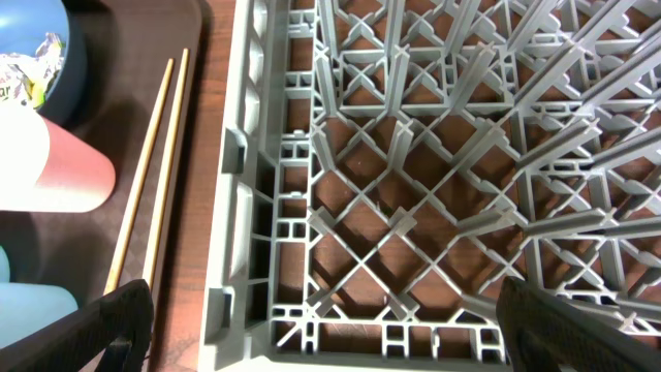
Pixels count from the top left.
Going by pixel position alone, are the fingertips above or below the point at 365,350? above
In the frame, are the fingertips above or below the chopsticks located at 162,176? below
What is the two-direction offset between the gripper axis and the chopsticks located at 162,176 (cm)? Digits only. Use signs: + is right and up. [-15.0, -4.7]
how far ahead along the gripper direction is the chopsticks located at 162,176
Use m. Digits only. 0.204
